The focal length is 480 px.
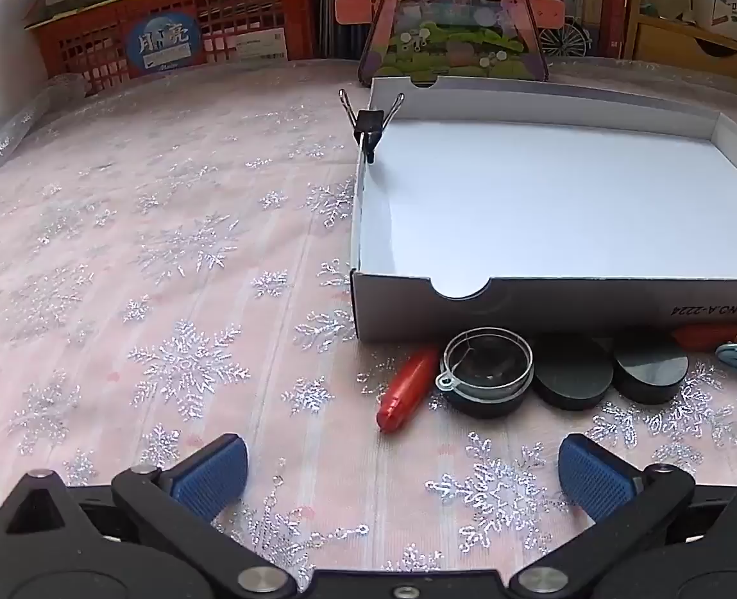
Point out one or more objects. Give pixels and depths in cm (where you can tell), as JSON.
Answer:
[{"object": "clear-lidded black jar", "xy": [485, 370]}, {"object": "pink toy house", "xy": [450, 4], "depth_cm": 39.1}, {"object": "red basket", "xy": [261, 4], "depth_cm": 46.2}, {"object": "red tube", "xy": [407, 387], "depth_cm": 16.3}, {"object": "shallow white cardboard box", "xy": [600, 306], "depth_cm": 17.3}, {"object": "small binder clip", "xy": [369, 126], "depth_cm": 26.1}]

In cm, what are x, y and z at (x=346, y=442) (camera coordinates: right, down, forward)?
(-0.8, 4.8, 15.7)

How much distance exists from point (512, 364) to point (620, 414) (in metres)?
0.047

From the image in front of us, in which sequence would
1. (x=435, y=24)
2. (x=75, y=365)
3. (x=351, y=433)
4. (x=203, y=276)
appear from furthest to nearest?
(x=435, y=24), (x=203, y=276), (x=75, y=365), (x=351, y=433)

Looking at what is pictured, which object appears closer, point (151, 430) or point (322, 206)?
point (151, 430)

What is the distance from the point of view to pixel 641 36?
17.87 inches

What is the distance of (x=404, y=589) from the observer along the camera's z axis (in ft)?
0.191

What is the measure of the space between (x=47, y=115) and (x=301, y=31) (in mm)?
348

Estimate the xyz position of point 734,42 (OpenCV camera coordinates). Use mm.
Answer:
(469, -352, 422)

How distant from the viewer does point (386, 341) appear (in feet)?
0.624

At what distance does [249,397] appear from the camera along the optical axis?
0.173 metres

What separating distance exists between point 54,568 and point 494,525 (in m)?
0.120

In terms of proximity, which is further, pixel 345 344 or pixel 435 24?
pixel 435 24

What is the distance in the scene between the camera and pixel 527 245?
0.748ft

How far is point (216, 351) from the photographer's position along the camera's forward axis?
190 millimetres

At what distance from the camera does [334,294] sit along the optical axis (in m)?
0.212

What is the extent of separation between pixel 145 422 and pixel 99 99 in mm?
510

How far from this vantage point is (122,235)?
0.263 meters
